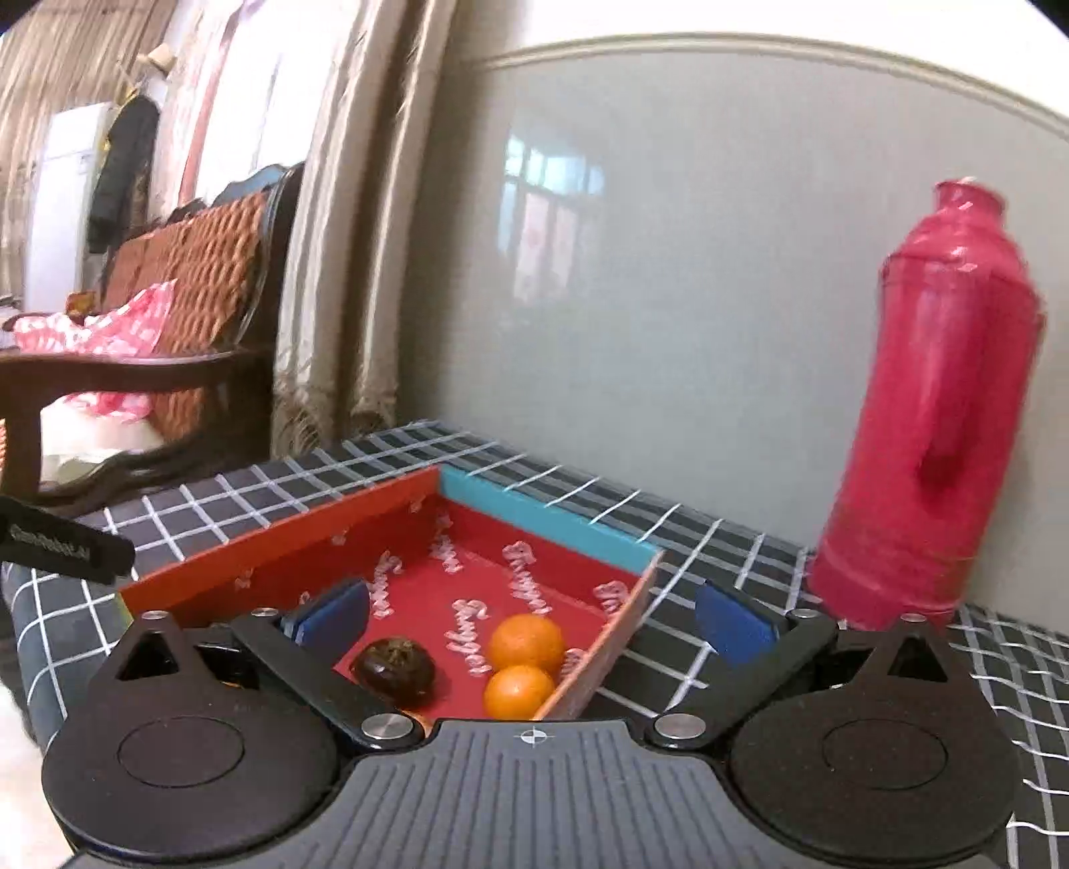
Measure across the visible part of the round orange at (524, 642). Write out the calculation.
True span ≈ 3.8 cm
Edge pixels: (489, 638), (565, 648)
Span in pixels = √((565 − 489)² + (648 − 638)²) = 77 px
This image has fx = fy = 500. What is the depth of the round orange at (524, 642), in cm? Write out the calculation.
Depth = focal length × true span / span in pixels = 500 × 3.8 / 77 = 24.7 cm
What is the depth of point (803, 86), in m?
0.36
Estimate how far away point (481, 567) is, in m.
0.34
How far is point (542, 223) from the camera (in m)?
0.56
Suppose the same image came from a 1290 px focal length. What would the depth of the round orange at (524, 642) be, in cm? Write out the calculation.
Depth = focal length × true span / span in pixels = 1290 × 3.8 / 77 = 63.7 cm
